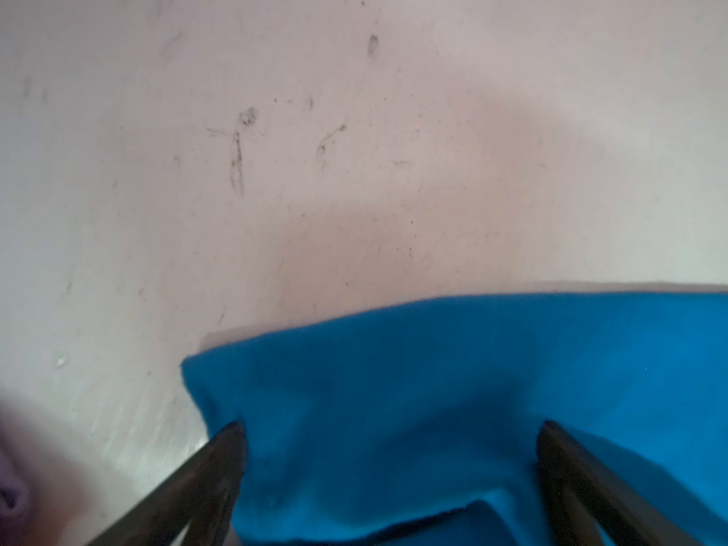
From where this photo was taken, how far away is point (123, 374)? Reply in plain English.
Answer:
Along the camera's viewing axis, point (123, 374) is 10.2 centimeters out.
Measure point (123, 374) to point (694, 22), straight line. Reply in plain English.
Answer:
The distance from point (123, 374) to point (694, 22) is 21.4 centimeters.
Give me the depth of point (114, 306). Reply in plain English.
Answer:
The distance between the lens and point (114, 306) is 10.0 centimeters.
